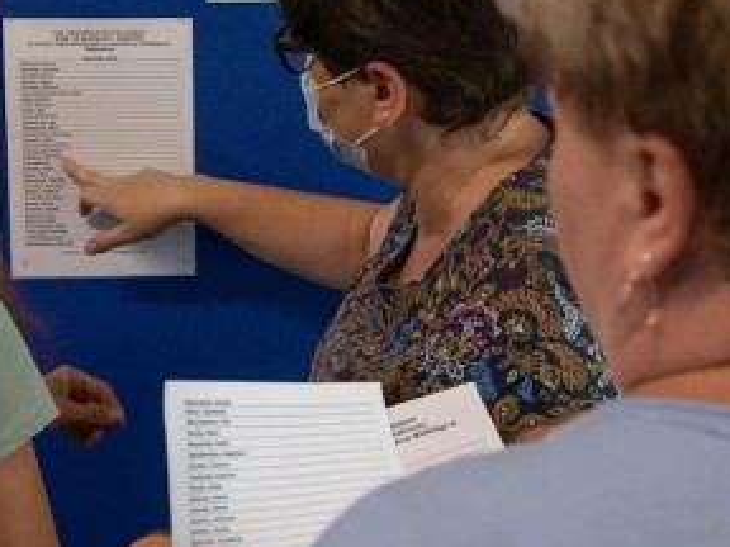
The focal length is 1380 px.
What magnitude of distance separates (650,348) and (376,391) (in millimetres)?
478

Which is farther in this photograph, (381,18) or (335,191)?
(335,191)

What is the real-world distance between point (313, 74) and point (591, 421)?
2.72 feet

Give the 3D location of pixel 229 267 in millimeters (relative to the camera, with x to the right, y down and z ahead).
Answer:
(-176, -8, 1786)

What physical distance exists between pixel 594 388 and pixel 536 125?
292 millimetres

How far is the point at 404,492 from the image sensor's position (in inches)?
22.1

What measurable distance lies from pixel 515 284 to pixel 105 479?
33.9 inches

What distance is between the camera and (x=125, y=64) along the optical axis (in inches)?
67.6

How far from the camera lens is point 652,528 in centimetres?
52

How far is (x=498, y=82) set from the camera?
1243mm

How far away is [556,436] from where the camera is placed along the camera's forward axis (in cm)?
57

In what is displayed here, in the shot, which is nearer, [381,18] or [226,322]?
[381,18]

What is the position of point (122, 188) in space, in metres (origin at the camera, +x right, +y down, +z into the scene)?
(-0.30, -0.11, 1.73)

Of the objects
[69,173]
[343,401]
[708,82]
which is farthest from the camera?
[69,173]

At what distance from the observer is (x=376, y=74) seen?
128cm

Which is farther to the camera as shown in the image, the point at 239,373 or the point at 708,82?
the point at 239,373

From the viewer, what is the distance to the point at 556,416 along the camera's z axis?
43.5 inches

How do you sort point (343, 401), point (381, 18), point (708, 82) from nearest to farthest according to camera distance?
point (708, 82) → point (343, 401) → point (381, 18)

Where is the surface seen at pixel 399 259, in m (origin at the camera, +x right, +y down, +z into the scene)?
(0.03, -0.01, 1.38)

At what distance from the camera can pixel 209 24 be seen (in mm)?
1719

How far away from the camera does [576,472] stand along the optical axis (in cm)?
54

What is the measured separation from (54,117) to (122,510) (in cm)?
52

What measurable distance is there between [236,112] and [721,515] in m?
1.30
